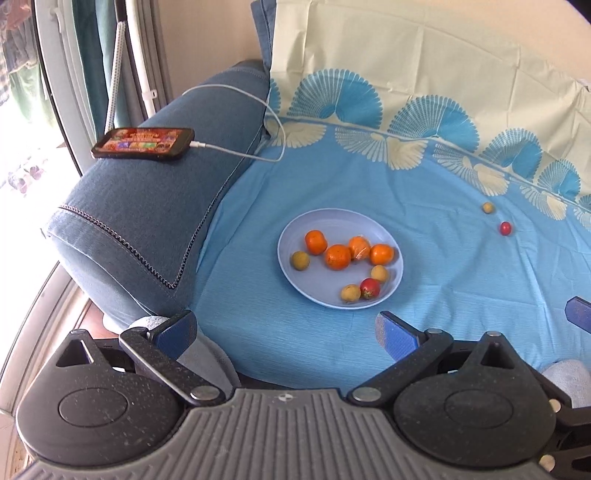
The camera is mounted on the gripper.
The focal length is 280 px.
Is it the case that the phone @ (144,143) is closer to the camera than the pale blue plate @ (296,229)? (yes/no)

Yes

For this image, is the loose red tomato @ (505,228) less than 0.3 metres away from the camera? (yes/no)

No

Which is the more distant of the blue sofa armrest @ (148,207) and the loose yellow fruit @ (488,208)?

The loose yellow fruit is the more distant one.

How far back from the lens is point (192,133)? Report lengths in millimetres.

382 millimetres from the camera.

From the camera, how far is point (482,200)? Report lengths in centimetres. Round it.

That's 56 centimetres.

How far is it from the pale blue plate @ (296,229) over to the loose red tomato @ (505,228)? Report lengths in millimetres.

I get 490 millimetres.

